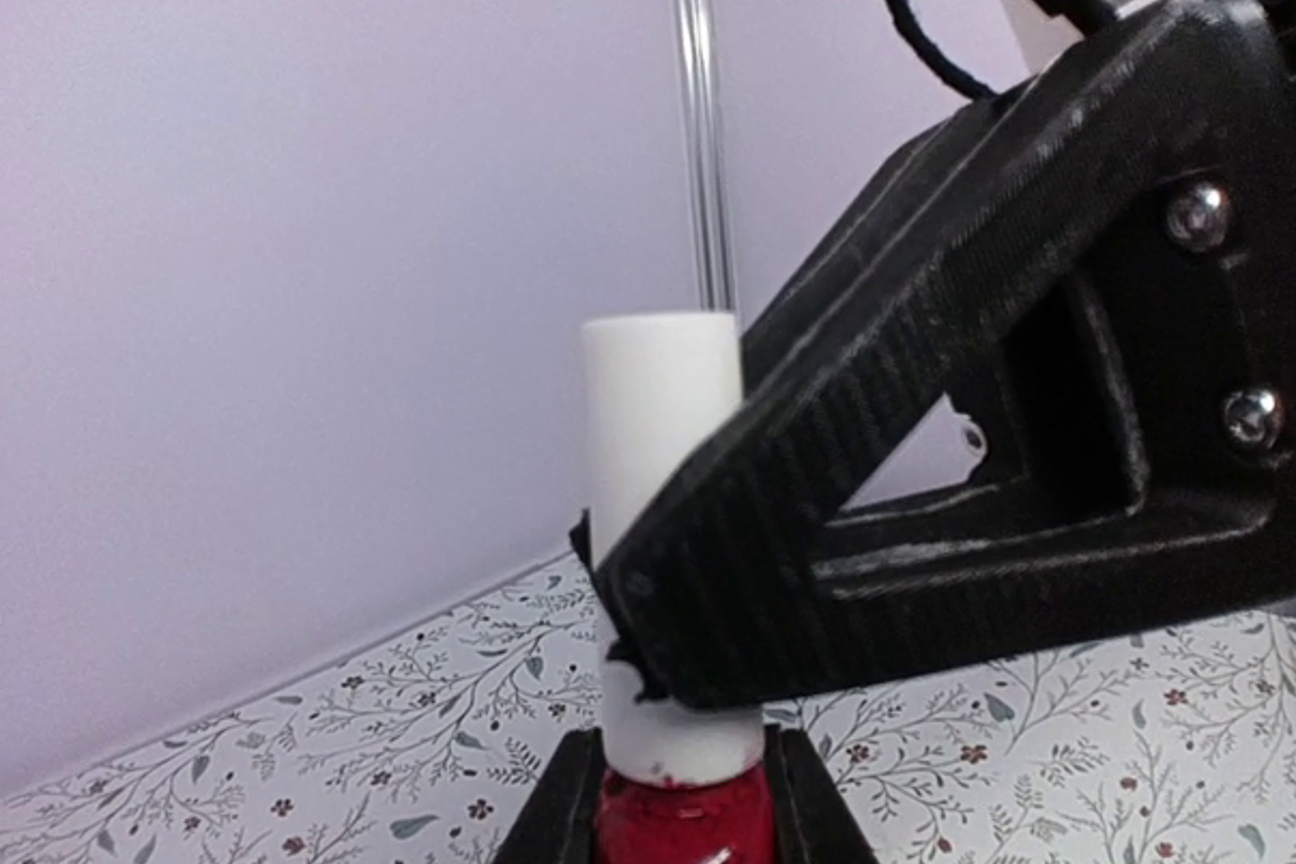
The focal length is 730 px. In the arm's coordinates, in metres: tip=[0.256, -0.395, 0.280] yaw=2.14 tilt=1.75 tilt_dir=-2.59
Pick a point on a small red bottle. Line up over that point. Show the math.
Small red bottle: at (684, 858)
Going straight down, the gripper lands: below the image
Error right in the image ~ 0.001 m
Error up in the image ~ -0.029 m (as if seen from straight overhead; perspective puts the point's pixel above the landing spot)
Image right, in the arm's axes = (cos(yaw), sin(yaw)) = (cos(2.14), sin(2.14)) = (-0.539, 0.842)
Image up, in the arm's axes = (-sin(yaw), cos(yaw)) = (-0.842, -0.539)
Move = error right * image right + error up * image up = 0.001 * (-0.539, 0.842) + (-0.029) * (-0.842, -0.539) = (0.024, 0.016) m
New position = tip + move = (0.256, -0.395) + (0.024, 0.016) = (0.280, -0.379) m
Distance to move = sqrt(0.024**2 + 0.016**2) = 0.029 m
Lined up already (within 0.02 m)? 0.029 >= 0.02, so no
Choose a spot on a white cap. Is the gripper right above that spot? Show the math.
White cap: at (650, 424)
Going straight down, the gripper lands: below the image
Error right in the image ~ 0.001 m
Error up in the image ~ -0.020 m (as if seen from straight overhead; perspective puts the point's pixel above the landing spot)
Image right, in the arm's axes = (cos(yaw), sin(yaw)) = (cos(2.14), sin(2.14)) = (-0.539, 0.842)
Image up, in the arm's axes = (-sin(yaw), cos(yaw)) = (-0.842, -0.539)
Move = error right * image right + error up * image up = 0.001 * (-0.539, 0.842) + (-0.020) * (-0.842, -0.539) = (0.016, 0.012) m
New position = tip + move = (0.256, -0.395) + (0.016, 0.012) = (0.272, -0.383) m
Distance to move = sqrt(0.016**2 + 0.012**2) = 0.02000 m
Lined up (within 0.02 m)? 0.02000 >= 0.02, so no
